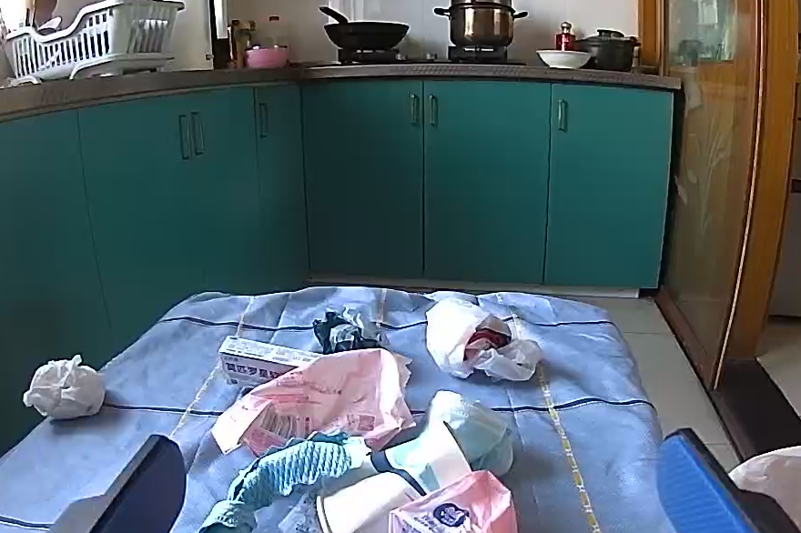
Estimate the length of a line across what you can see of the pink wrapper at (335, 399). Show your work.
Physical size ~ 11.5 cm
Opposite edges: (229, 407), (403, 395)
Apparent size = sqrt((403 - 229)**2 + (407 - 395)**2) = 174 px
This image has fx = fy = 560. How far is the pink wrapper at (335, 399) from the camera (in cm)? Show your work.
Distance = focal length * physical size / apparent size = 560 * 11.5 / 174 = 37.0 cm
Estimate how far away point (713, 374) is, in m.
1.336
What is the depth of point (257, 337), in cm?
57.7
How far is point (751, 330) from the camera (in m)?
1.413
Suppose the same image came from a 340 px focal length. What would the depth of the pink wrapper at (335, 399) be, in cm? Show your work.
Distance = focal length * physical size / apparent size = 340 * 11.5 / 174 = 22.5 cm
